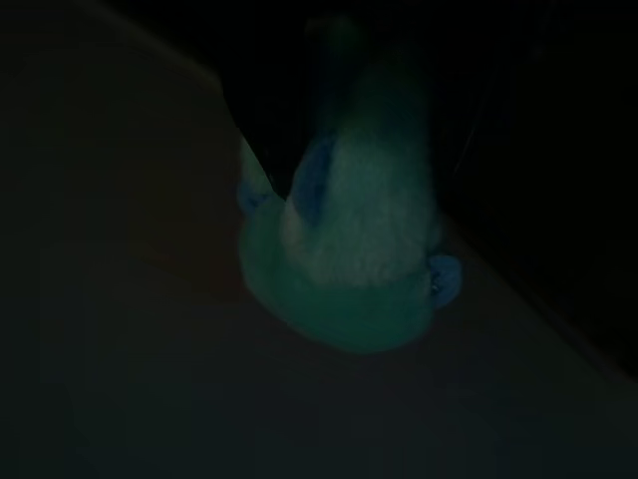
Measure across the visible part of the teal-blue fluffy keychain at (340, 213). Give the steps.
Actual span ≈ 6.4 cm
Edges: (314, 72), (367, 353)
Apparent span = √((367 − 314)² + (353 − 72)²) = 286 px
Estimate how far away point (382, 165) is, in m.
0.07
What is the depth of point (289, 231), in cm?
8.2
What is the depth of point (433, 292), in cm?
8.8
